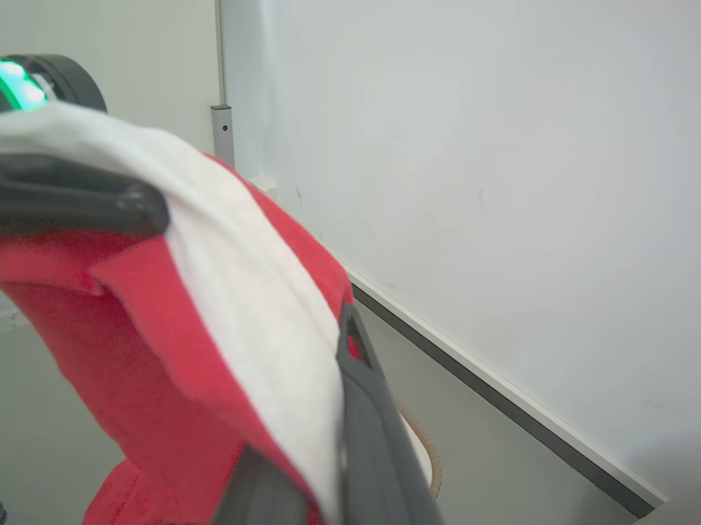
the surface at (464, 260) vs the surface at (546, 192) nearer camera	the surface at (546, 192)
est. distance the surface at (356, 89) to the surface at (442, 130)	223 mm
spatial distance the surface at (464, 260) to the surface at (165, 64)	620 mm
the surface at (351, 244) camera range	902 mm
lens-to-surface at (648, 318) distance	470 mm
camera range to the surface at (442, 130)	628 mm
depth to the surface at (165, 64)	595 mm
